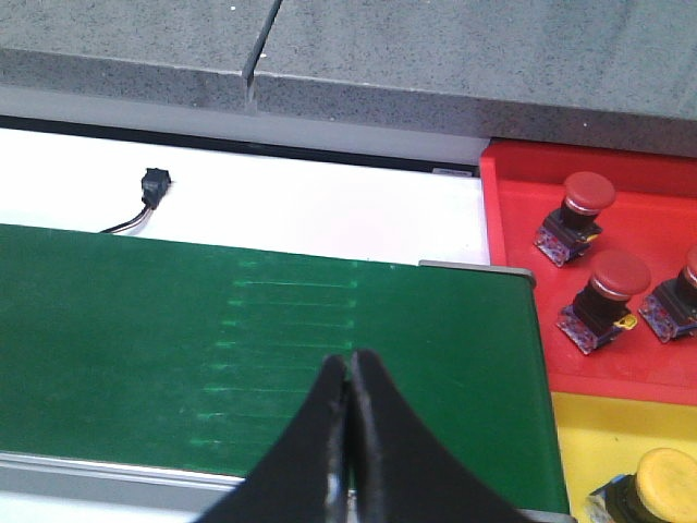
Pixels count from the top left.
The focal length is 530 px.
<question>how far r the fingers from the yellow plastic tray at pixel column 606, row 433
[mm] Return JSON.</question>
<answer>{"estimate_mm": 313}</answer>
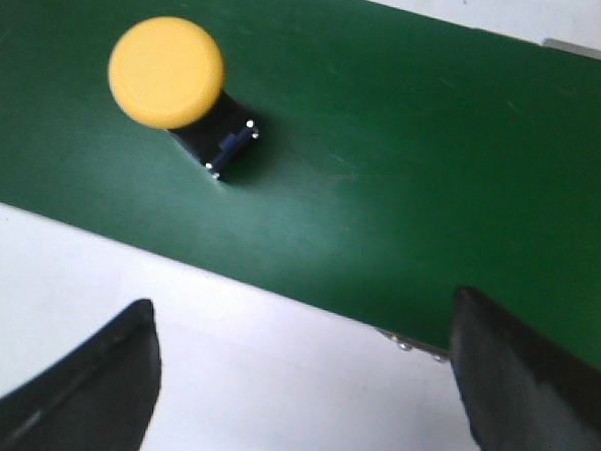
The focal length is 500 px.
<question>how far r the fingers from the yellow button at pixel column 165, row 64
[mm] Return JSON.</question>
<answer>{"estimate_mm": 95}</answer>
